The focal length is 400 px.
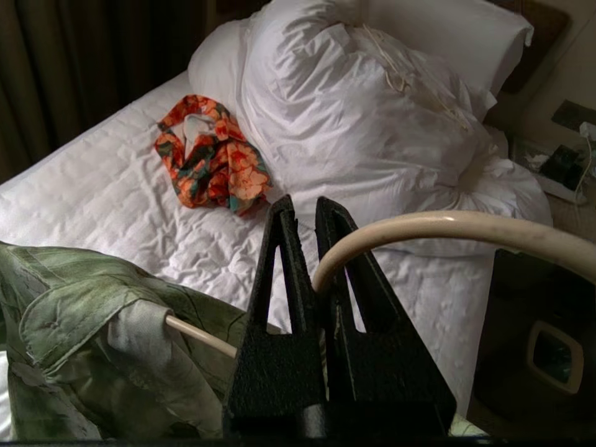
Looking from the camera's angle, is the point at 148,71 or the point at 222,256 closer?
the point at 222,256

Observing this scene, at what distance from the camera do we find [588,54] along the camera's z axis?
1367 millimetres

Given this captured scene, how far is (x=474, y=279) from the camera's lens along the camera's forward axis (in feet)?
3.497

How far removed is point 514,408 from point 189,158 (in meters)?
1.402

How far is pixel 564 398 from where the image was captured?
1287 mm

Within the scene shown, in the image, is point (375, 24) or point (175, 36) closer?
point (375, 24)

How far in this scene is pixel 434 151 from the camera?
3.312 ft

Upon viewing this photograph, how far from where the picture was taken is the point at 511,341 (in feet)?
4.729

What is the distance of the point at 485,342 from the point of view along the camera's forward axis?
1597 millimetres

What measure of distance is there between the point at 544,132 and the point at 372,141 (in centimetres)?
102.6

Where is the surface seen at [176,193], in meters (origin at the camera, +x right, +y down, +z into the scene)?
(-0.323, -0.081, 1.043)

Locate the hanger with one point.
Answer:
(474, 233)

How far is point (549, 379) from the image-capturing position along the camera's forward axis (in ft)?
4.213

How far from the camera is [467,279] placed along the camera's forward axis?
1059 millimetres

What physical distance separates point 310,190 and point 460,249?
1.393ft

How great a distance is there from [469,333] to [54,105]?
1.732 metres

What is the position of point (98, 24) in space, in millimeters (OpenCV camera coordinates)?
(-865, -862, 1671)

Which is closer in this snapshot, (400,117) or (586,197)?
(400,117)
